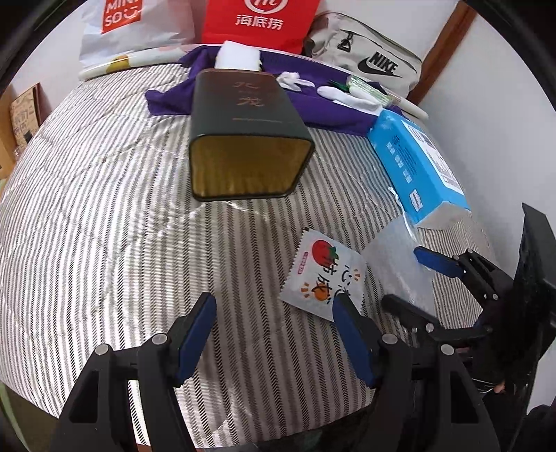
1. Please identify which of the spot at pixel (x=181, y=263) and the spot at pixel (x=215, y=210) is nearest the camera. Answer in JSON.
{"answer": "spot at pixel (x=181, y=263)"}
2. is the camera less than 4 inches away from the spot at pixel (x=221, y=184)
Answer in JSON.
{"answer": false}
3. From the camera's point of view, is the spot at pixel (x=351, y=159) or the spot at pixel (x=341, y=282) farther away? Answer in JSON.
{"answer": "spot at pixel (x=351, y=159)"}
